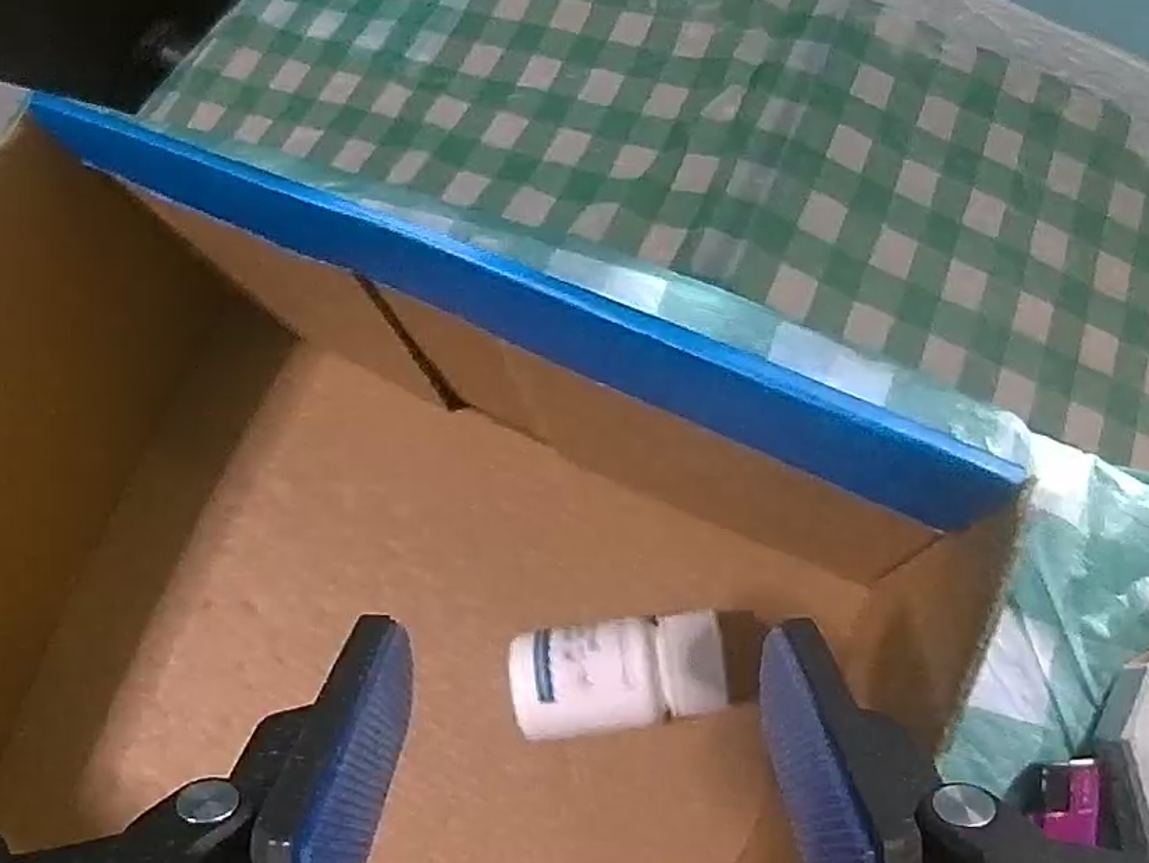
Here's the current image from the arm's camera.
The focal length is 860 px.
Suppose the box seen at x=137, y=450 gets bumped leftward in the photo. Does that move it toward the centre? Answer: no
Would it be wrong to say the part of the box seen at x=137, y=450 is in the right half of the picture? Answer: yes
